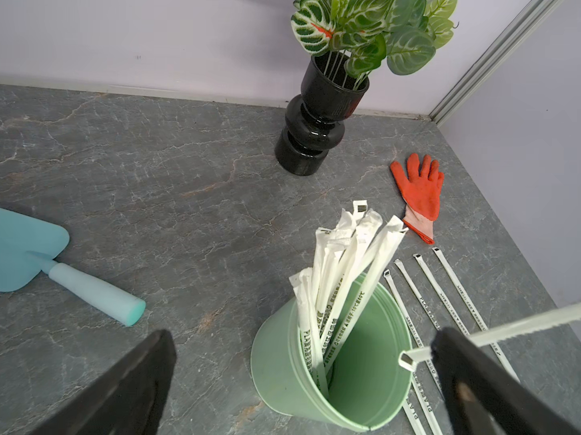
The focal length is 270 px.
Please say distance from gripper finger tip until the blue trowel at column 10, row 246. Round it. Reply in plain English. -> 0.36 m away.
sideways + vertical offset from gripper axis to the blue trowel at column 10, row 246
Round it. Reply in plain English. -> The gripper should go 0.30 m left and 0.09 m down.
